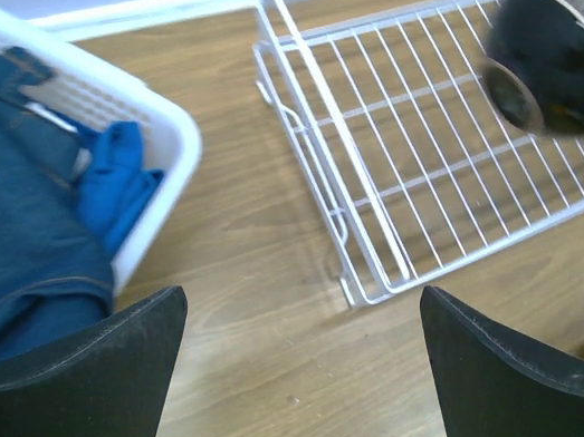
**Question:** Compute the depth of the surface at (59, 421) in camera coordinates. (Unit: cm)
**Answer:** 8.0 cm

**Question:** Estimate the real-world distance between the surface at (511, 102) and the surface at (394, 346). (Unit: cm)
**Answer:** 24.3 cm

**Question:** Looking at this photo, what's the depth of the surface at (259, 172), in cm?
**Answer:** 43.7 cm

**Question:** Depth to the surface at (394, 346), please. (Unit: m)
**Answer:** 0.398 m

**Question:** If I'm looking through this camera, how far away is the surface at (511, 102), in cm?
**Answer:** 24.7 cm

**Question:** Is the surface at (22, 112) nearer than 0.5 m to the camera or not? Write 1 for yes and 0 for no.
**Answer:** 1

